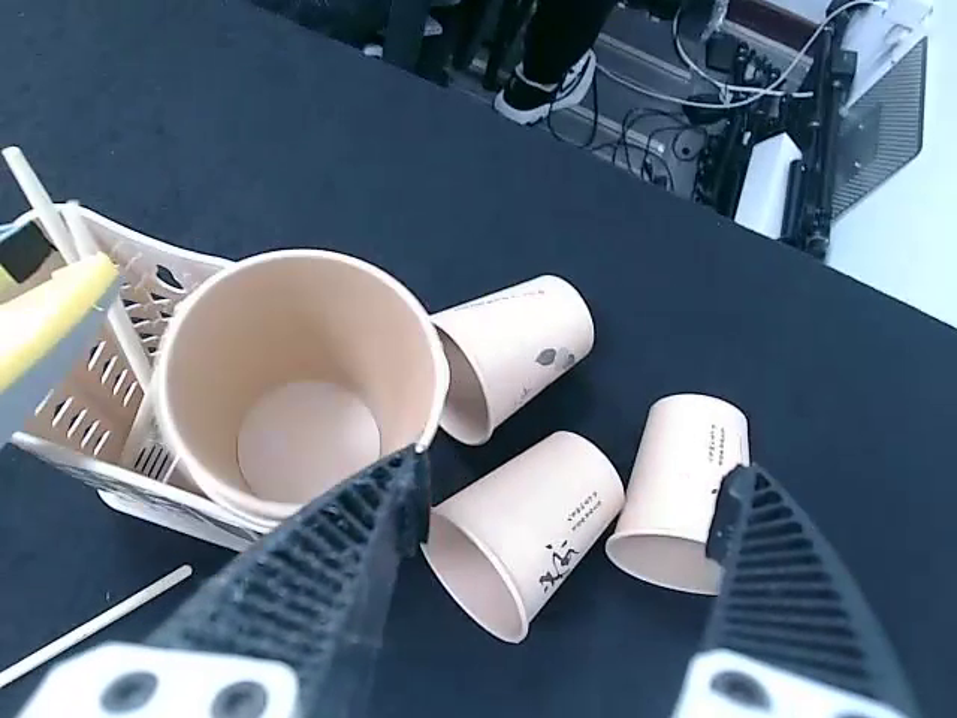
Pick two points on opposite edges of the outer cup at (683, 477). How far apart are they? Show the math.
Real size ≈ 10.6 cm
Opposite edges: (657, 584), (704, 395)
Size in pixels = √((704 - 657)² + (584 - 395)²) = 195 px
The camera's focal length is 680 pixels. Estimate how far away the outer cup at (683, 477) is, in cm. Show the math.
Distance = focal length · real size / size in pixels = 680 · 10.6 / 195 = 37.0 cm
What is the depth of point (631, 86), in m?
1.372
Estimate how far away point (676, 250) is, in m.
0.457
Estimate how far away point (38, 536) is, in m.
0.324
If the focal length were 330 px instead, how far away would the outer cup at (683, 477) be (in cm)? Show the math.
Distance = focal length · real size / size in pixels = 330 · 10.6 / 195 = 17.9 cm
